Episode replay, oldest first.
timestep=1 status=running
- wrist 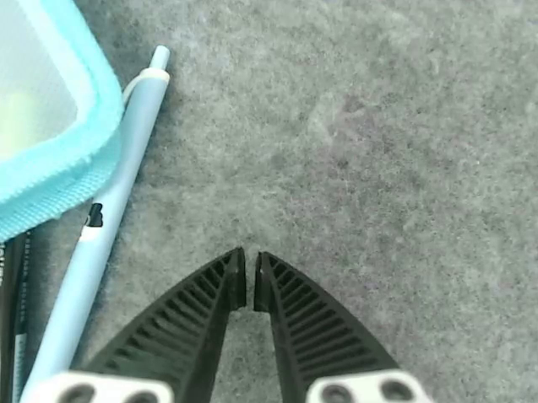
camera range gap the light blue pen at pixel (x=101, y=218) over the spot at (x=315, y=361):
49 millimeters.
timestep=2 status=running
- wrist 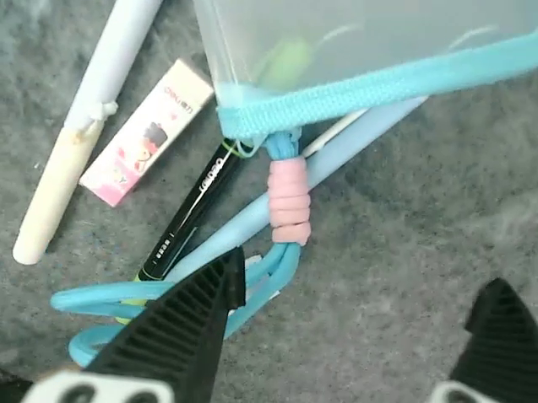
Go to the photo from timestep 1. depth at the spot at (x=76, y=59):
120 millimeters.
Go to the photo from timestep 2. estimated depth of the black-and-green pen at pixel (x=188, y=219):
155 millimeters.
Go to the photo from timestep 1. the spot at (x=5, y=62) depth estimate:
141 millimeters.
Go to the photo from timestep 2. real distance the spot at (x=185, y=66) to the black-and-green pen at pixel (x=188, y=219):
59 millimeters.
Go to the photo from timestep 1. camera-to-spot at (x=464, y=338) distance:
146 millimeters.
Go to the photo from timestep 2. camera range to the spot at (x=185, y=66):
129 millimeters.
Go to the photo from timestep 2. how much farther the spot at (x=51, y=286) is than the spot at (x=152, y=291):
43 millimeters.
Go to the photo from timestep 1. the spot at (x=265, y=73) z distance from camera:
153 millimeters.
